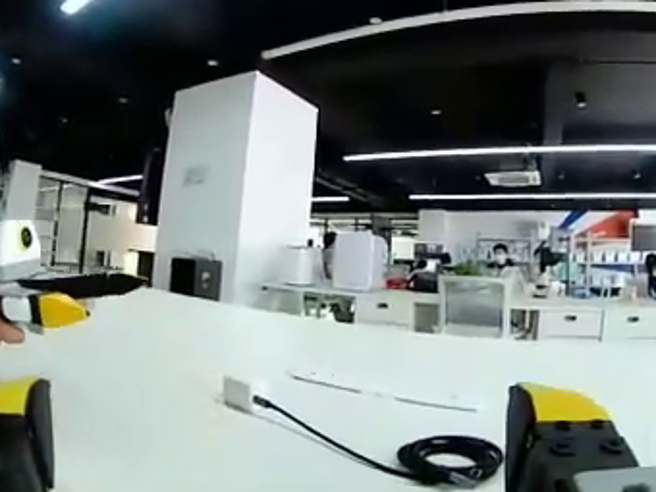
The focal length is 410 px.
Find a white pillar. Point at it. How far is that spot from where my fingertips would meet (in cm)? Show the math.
Where the fingertips would meet: pixel (313, 379), depth ≈ 12.8 cm
White pillar: pixel (242, 147), depth ≈ 334.6 cm
Ahead = object depth - fingertip depth = 334.6 - 12.8 = 321.8 cm
Right of the fingertips ≈ -31.8 cm
Down from the fingertips ≈ -59.8 cm
Total distance = √(ahead² + right² + down²) = √(321.8² + (-31.8)² + (-59.8)²) = 328.9 cm
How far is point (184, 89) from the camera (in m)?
3.920
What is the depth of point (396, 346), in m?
0.890
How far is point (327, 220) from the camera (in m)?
5.581
